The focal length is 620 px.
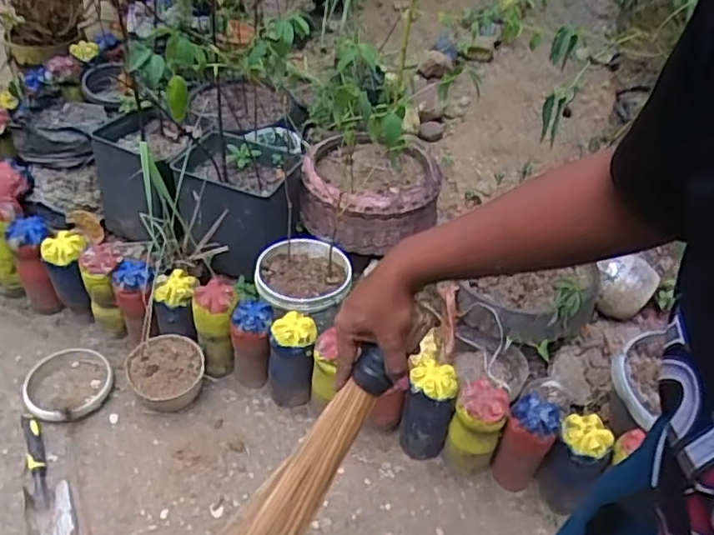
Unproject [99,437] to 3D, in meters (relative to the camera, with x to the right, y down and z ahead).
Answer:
(-0.502, 0.333, 1.210)

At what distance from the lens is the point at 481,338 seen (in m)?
1.253

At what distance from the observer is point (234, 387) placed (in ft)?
4.260

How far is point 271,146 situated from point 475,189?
2.204ft

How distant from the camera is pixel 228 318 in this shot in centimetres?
119.8

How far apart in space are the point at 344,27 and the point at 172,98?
143.5 cm

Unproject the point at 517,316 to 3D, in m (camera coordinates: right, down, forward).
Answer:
(0.314, 0.096, 1.215)

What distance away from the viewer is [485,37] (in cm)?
241.9

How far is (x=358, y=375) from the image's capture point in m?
0.571

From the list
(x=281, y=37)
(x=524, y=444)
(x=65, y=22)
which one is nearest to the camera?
(x=281, y=37)

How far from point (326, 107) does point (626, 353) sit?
3.540ft

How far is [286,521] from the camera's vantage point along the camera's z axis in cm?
60.0

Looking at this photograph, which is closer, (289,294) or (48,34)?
(289,294)

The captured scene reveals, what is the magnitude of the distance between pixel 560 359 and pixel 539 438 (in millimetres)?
246

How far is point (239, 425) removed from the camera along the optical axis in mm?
1262

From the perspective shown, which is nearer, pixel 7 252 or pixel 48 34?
pixel 7 252

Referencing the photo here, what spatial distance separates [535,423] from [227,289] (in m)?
0.615

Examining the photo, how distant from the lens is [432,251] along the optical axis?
1.615 feet

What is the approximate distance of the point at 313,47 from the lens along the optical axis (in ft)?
7.234

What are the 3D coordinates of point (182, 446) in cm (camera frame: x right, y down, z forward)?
(-34.1, 34.9, 121.1)

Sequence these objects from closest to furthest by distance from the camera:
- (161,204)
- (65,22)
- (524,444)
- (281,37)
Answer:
(281,37)
(524,444)
(161,204)
(65,22)

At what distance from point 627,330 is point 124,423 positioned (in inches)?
44.68

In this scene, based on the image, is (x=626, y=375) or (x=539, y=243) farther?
(x=626, y=375)
